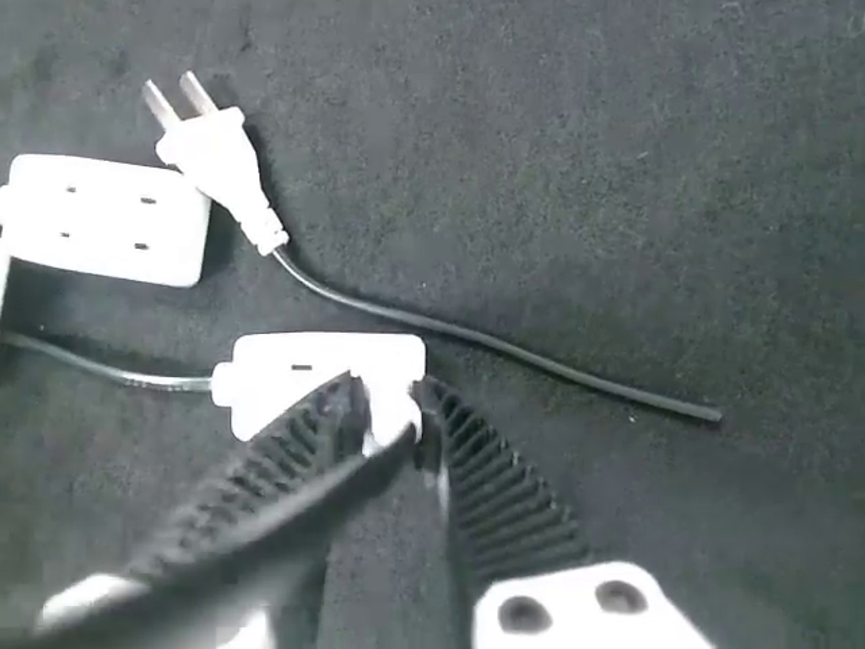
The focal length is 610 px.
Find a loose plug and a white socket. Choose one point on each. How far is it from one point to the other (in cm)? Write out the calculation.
Loose plug: pixel (216, 141), depth ≈ 16.5 cm
White socket: pixel (292, 365), depth ≈ 16.1 cm
Offset in the image plane ≈ 6.4 cm
Depth offset = 16.5 − 16.1 = 0.4 cm
Total distance = √(offset in the image plane² + depth offset²) = √(6.4² + 0.4²) = 6.4 cm
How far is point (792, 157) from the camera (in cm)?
16.4
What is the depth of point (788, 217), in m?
0.165
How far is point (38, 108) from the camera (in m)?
0.185
